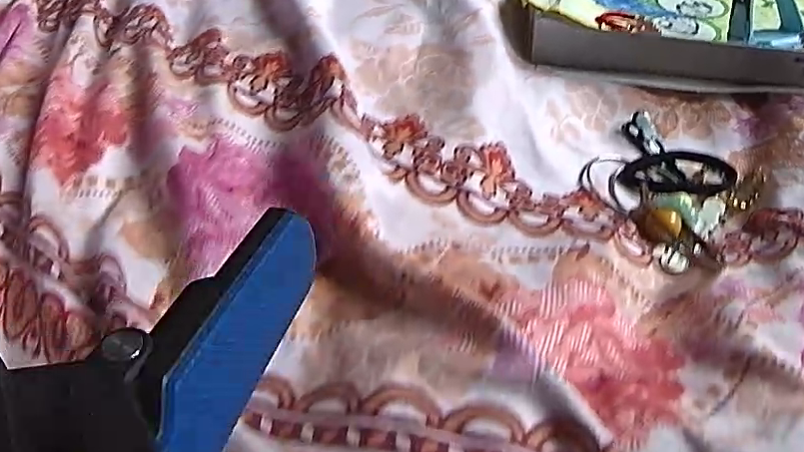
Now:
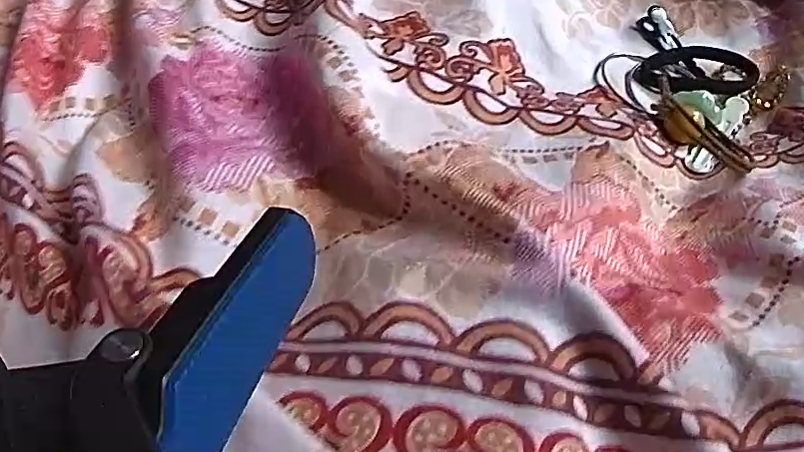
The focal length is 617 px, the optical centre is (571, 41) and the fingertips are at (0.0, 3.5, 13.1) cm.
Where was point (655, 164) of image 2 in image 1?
[632, 263]
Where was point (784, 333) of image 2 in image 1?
[739, 421]
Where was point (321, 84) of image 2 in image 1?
[327, 184]
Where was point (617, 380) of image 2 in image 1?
out of view
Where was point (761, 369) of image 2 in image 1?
out of view
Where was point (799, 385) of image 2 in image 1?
out of view
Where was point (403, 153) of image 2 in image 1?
[400, 252]
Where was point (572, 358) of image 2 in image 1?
[545, 438]
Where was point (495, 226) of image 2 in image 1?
[481, 321]
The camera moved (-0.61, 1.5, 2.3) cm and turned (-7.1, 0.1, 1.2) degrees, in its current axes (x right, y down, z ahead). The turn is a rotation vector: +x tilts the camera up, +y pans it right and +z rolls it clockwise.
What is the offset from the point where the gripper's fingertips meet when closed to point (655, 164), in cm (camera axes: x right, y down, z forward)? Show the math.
Same point in image 1: (632, 263)
Lens distortion: too large to triangulate
Estimated depth ~ 25.7 cm
Right of the camera = (x - centre x) * depth / focal length = (655 - 571) * 25.7 / 617 = 3.5 cm
Down from the camera = (y - centre y) * depth / focal length = (164 - 41) * 25.7 / 617 = 5.1 cm
Offset = (right, down, depth) - fingertips = (3.5, 5.1, 25.7) - (0.0, 3.5, 13.1) = (3.5, 1.6, 12.6) cm
Between the fingers? no
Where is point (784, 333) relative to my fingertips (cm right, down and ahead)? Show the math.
Same point in image 1: (739, 421)
Lens distortion: too large to triangulate
Estimated depth ~ 16.3 cm
Right of the camera ~ 6.4 cm
Down from the camera ~ 8.8 cm
Offset = (right, down, depth) - fingertips = (6.4, 8.8, 16.3) - (0.0, 3.5, 13.1) = (6.4, 5.3, 3.2) cm
Between the fingers? no
